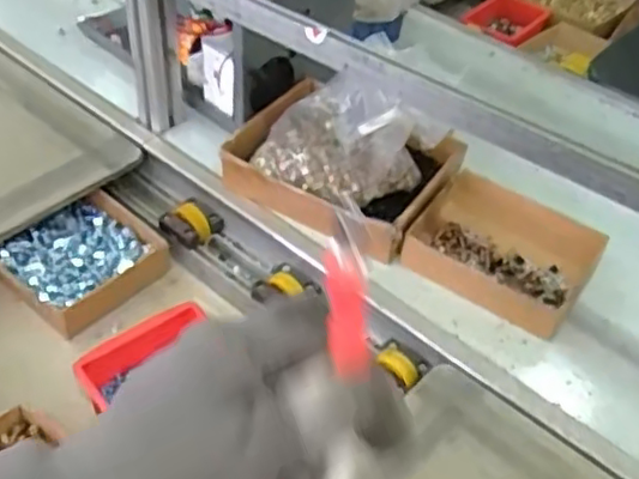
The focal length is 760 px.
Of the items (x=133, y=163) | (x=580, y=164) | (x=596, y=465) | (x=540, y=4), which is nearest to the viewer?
(x=580, y=164)

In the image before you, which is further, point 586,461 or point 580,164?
point 586,461

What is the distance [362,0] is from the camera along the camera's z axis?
3.443ft

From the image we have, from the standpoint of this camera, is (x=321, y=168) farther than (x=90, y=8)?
No

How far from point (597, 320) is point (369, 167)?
11.01 inches

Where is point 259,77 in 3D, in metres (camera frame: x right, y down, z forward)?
(-0.070, -0.189, 0.884)

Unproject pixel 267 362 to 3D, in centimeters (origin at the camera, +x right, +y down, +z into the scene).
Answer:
(-1.7, 4.1, 25.4)

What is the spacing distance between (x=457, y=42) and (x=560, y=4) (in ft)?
1.069

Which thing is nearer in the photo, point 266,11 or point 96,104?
point 266,11

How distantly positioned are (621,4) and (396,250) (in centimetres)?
84.0

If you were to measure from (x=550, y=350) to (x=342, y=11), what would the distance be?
0.503 m

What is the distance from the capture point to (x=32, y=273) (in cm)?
81.5

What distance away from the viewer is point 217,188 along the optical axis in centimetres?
87.9

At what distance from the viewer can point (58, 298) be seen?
0.801 m

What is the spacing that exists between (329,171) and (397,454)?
0.999ft

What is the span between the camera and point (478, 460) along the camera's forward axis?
0.639 metres

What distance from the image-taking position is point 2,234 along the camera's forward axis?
2.663 ft

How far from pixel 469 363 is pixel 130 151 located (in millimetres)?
472

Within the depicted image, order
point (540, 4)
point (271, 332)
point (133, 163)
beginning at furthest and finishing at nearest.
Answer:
1. point (540, 4)
2. point (133, 163)
3. point (271, 332)

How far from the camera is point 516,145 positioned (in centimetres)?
53.5

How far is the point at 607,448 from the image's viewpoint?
0.654 metres

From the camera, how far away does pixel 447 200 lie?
2.769 feet

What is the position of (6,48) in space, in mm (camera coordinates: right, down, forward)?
(-430, -263, 1044)
